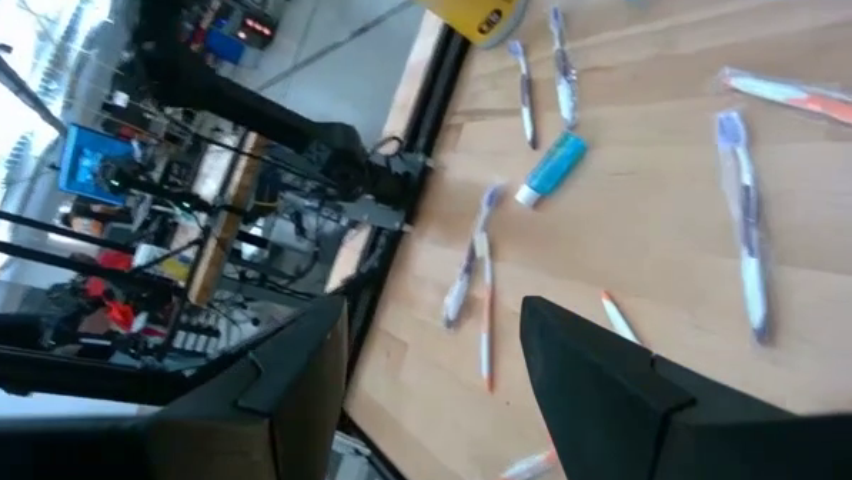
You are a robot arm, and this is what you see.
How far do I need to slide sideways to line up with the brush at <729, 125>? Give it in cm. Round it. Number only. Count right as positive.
26
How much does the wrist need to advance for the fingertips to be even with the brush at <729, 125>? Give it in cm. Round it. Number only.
29
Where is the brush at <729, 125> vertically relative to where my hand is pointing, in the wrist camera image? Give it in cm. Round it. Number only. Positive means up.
1
